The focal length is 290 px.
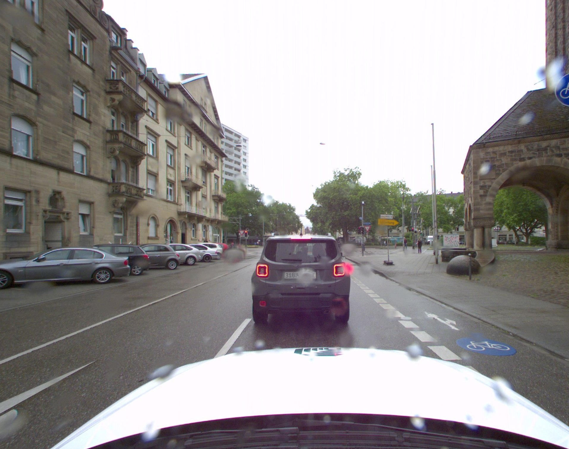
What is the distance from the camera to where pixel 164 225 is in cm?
2956

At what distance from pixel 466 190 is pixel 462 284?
14648mm

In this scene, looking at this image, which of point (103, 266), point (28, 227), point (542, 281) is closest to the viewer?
point (542, 281)

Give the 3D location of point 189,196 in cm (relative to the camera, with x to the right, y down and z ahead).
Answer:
(-1112, -322, 3625)

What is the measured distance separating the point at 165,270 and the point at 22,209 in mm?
7316

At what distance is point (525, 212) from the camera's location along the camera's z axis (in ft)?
172

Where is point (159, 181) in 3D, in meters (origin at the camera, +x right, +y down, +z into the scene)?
(-11.70, -3.98, 29.09)

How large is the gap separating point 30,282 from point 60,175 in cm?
950

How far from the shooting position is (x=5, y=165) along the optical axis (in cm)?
1507

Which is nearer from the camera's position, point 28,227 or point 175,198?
point 28,227

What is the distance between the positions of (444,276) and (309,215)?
213ft

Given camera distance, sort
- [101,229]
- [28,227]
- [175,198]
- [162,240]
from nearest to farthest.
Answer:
1. [28,227]
2. [101,229]
3. [162,240]
4. [175,198]

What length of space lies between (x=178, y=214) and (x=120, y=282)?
20747 millimetres

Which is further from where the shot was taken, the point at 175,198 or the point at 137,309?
the point at 175,198

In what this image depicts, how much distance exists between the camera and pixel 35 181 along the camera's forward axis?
16.5m

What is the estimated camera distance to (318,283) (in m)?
4.77

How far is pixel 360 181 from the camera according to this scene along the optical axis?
77.4 m

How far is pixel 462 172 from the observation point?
2164cm

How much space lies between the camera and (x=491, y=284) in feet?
27.6

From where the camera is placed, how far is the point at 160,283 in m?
11.7

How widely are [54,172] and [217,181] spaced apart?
1151 inches

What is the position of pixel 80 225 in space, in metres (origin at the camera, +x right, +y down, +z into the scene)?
(-13.14, 0.17, 20.34)

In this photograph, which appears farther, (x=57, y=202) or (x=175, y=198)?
(x=175, y=198)
